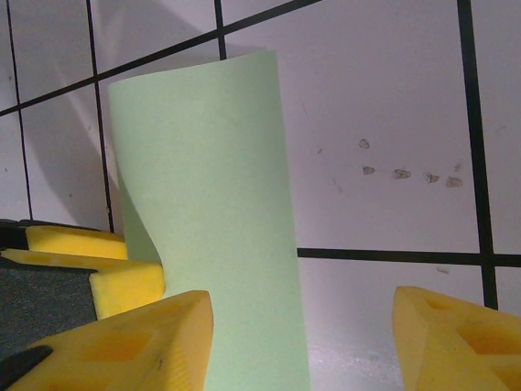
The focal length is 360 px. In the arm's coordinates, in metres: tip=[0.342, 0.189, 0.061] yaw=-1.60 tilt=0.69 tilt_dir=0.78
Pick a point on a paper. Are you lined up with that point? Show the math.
Paper: pixel (200, 132)
Where the gripper would land if it went straight down: (368, 264)
Gap right in the picture ≈ -0.083 m
Gap up in the picture ≈ 0.056 m
Picture right, in the arm's axes = (cos(yaw), sin(yaw)) = (cos(-1.60), sin(-1.60)) = (-0.029, -1.000)
Picture up, in the arm's axes = (-sin(yaw), cos(yaw)) = (1.000, -0.029)
Move = gap right × picture right + gap up × picture up = -0.083 × (-0.029, -1.000) + 0.056 × (1.000, -0.029) = (0.058, 0.081) m
Goal = tip + move = (0.342, 0.189) + (0.058, 0.081) = (0.400, 0.270) m
Length of the move = √(0.058² + 0.081²) = 0.100 m
Lined up (within 0.02 m)? 0.100 ≥ 0.02, so no
